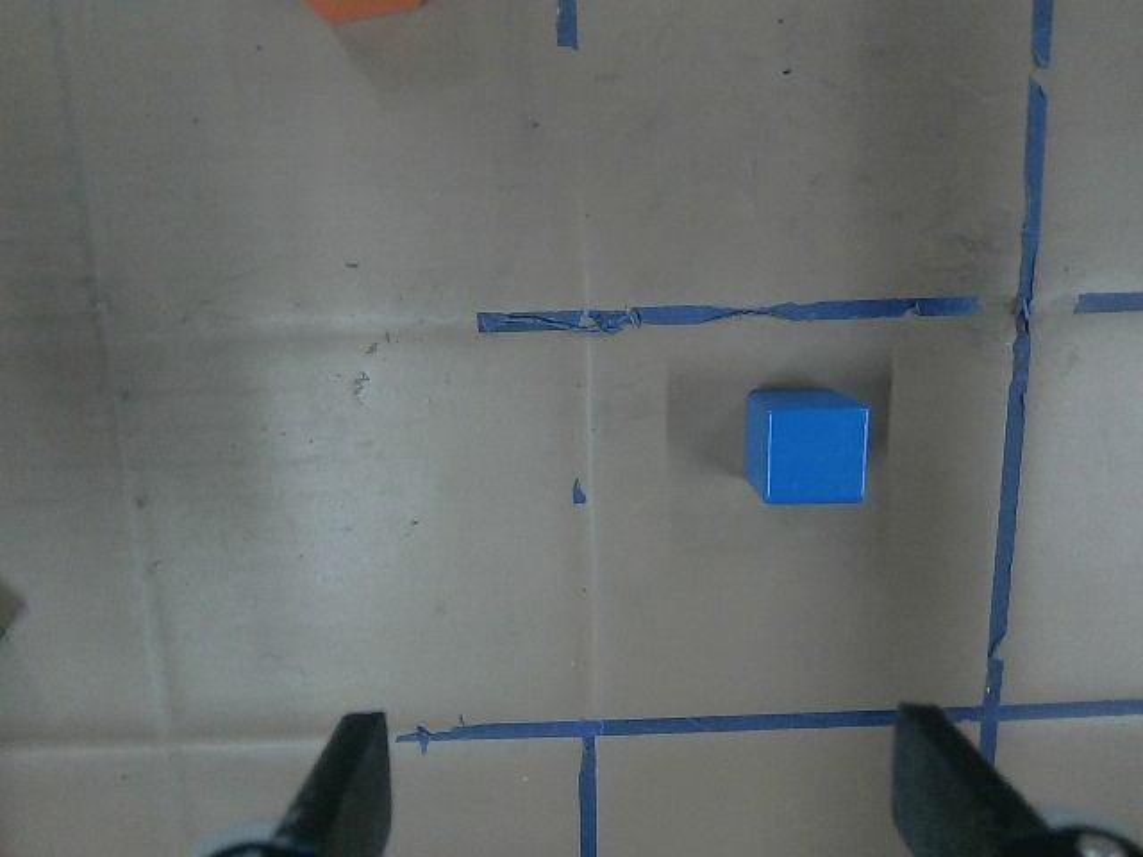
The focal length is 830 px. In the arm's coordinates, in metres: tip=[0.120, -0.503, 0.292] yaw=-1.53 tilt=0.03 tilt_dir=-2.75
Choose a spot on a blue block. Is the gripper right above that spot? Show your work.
Blue block: at (808, 436)
Going straight down, the gripper lands at: (593, 459)
Gap right in the picture ≈ 0.103 m
Gap up in the picture ≈ 0.017 m
Picture right, in the arm's axes = (cos(yaw), sin(yaw)) = (cos(-1.53), sin(-1.53)) = (0.041, -0.999)
Picture up, in the arm's axes = (-sin(yaw), cos(yaw)) = (0.999, 0.041)
Move = gap right × picture right + gap up × picture up = 0.103 × (0.041, -0.999) + 0.017 × (0.999, 0.041) = (0.021, -0.102) m
New position = tip + move = (0.120, -0.503) + (0.021, -0.102) = (0.141, -0.605) m
Length of the move = √(0.021² + (-0.102)²) = 0.104 m
Lined up (within 0.02 m)? 0.104 ≥ 0.02, so no
